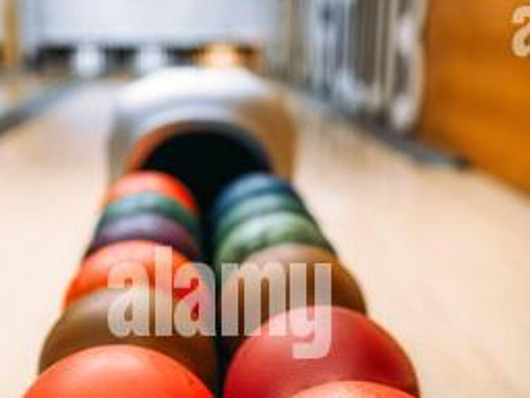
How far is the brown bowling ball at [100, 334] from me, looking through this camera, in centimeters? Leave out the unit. 218.1
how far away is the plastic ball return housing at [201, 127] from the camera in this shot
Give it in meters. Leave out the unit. 3.398
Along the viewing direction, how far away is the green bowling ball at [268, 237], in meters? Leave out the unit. 2.666
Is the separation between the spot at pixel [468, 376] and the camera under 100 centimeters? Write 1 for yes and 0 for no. 0
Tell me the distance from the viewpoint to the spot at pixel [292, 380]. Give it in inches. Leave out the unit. 82.7
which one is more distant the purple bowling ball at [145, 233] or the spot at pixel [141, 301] purple bowling ball at [145, 233]
